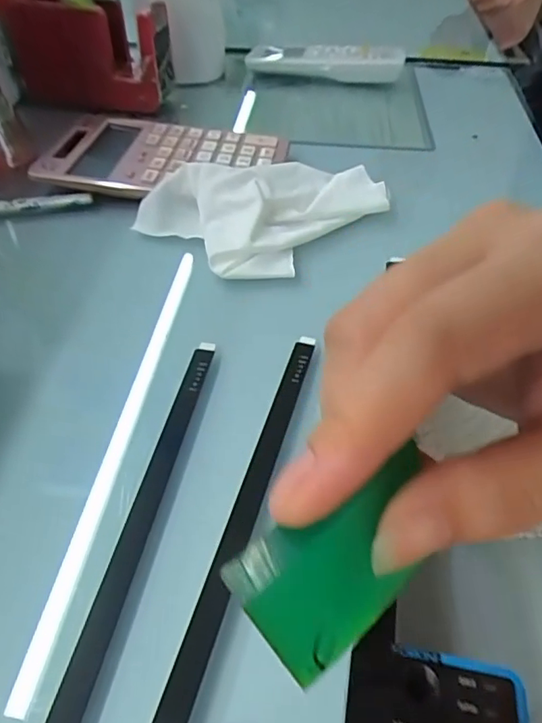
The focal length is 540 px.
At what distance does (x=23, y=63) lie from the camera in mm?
482

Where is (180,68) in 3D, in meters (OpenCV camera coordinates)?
(-0.106, -0.343, 0.638)

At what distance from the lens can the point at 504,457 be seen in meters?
0.118

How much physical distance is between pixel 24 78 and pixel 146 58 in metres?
0.121

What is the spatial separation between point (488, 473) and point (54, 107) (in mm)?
538

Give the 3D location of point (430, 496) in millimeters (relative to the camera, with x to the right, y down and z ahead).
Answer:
(34, 29, 113)

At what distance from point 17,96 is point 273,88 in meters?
0.249

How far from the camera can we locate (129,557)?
20.7 centimetres

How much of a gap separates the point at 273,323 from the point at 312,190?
0.125 metres

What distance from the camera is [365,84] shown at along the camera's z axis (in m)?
0.555

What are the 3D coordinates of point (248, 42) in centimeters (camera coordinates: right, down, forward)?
(-10.5, -149.9, 256.7)

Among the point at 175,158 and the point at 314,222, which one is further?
the point at 175,158

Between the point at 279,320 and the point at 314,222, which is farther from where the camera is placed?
the point at 314,222

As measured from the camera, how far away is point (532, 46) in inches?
66.52

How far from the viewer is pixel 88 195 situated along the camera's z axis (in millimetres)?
380

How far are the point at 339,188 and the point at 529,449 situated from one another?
28.9 centimetres

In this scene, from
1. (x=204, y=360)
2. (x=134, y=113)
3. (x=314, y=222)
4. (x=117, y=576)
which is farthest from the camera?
(x=134, y=113)

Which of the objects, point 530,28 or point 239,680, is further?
point 530,28

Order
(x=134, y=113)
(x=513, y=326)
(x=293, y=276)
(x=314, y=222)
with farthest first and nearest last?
(x=134, y=113), (x=314, y=222), (x=293, y=276), (x=513, y=326)

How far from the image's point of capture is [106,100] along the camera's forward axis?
0.499m

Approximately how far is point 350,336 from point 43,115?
50.3cm

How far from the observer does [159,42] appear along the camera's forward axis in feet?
1.540

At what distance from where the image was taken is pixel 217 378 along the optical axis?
272 mm
